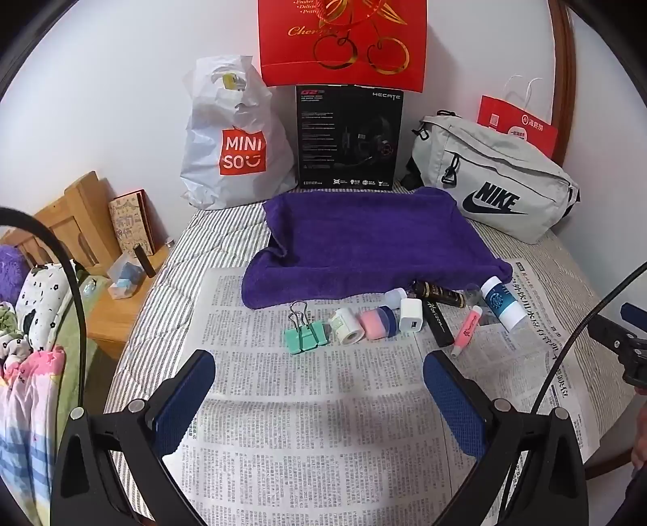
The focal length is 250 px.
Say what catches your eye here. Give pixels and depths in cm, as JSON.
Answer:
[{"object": "black headset box", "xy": [350, 138], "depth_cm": 43.6}, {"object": "white Miniso bag", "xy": [235, 142], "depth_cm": 36.9}, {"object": "white charger cube", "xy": [411, 316], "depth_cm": 25.5}, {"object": "white tape roll", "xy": [347, 331], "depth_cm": 24.5}, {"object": "green binder clip", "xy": [305, 338], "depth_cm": 25.6}, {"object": "wooden bedside table", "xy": [118, 304], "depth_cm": 51.6}]

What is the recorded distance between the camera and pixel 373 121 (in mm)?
408

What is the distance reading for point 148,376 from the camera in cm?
22.4

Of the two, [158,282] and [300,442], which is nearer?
[300,442]

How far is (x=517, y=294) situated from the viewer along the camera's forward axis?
298 millimetres

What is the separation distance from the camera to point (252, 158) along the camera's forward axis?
38.7cm

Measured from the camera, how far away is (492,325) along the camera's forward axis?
26.7cm

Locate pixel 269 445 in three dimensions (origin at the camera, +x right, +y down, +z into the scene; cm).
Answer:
(-4.4, 14.4, 18.1)

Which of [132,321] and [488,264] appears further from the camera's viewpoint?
[132,321]

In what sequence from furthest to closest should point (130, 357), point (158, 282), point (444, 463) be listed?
1. point (158, 282)
2. point (130, 357)
3. point (444, 463)

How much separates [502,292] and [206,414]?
37.5 cm

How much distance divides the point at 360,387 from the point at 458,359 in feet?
0.39

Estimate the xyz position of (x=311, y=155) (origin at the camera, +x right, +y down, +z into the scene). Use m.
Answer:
(-0.017, -0.258, 0.466)

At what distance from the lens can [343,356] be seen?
25.0cm

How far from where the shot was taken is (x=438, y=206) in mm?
426

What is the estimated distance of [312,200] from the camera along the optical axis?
0.43m

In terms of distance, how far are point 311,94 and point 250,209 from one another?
10.27 inches

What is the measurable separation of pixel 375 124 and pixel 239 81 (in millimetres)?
269
